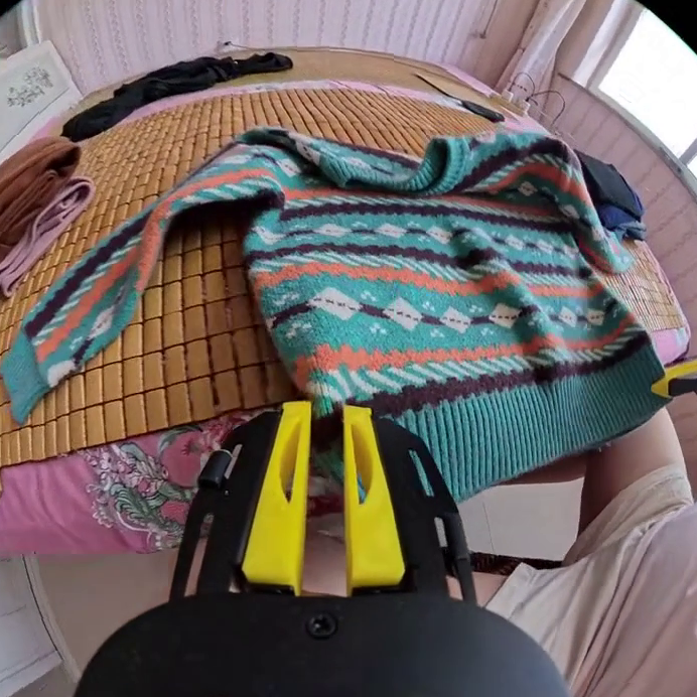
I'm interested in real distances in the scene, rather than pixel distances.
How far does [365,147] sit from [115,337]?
14.83 inches

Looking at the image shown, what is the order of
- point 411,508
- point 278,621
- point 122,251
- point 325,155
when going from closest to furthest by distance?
point 278,621 → point 411,508 → point 122,251 → point 325,155

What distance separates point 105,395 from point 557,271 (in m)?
0.525

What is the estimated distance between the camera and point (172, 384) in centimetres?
20.5

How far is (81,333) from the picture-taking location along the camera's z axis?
0.641 ft

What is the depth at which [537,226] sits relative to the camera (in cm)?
35.6

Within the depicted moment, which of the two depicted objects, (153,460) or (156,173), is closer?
(153,460)

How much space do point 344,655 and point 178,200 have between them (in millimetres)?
309

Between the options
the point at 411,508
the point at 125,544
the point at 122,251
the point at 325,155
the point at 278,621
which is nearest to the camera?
the point at 278,621

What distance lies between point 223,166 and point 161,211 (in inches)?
3.30

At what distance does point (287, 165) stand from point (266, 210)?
0.265 feet

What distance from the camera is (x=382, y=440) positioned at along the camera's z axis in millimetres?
97

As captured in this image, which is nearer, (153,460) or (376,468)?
(376,468)

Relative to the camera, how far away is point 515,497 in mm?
718

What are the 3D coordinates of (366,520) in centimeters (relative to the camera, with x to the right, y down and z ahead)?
(0.5, 4.6, 6.7)

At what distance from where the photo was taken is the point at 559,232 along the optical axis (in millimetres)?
361

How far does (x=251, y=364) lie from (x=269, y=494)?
162 mm

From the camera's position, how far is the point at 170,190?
0.308m

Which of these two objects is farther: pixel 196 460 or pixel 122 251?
pixel 122 251

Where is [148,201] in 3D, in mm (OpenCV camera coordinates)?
(-255, -207, 297)

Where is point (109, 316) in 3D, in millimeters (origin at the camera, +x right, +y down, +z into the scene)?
(-221, -40, 209)

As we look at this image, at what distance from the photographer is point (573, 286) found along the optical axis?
1.033ft

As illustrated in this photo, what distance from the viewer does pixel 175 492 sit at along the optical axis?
17.5 centimetres
